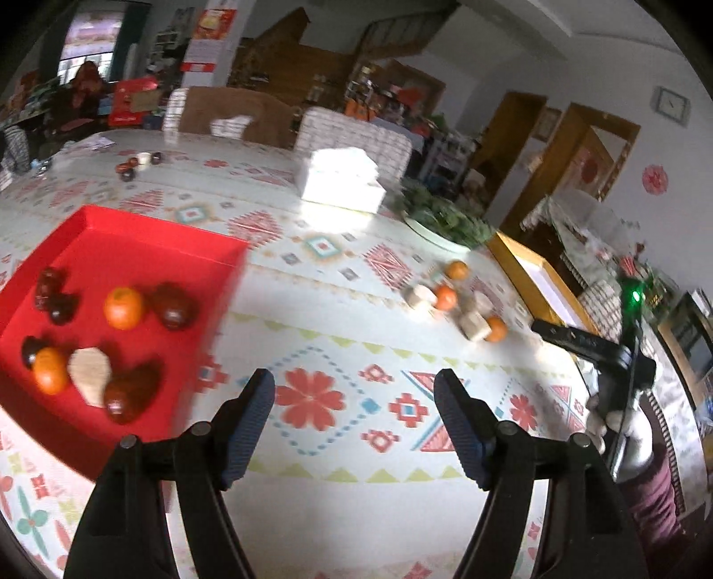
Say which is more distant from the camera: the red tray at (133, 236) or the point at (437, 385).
That's the red tray at (133, 236).
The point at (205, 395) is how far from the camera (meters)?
Its depth is about 0.162 meters.
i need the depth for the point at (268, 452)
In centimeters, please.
Looks like 15.2 centimeters.
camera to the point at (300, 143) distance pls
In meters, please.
The point at (300, 143) sits about 0.795 meters away.
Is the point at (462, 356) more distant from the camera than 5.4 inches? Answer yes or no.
yes
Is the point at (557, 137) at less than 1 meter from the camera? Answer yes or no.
no
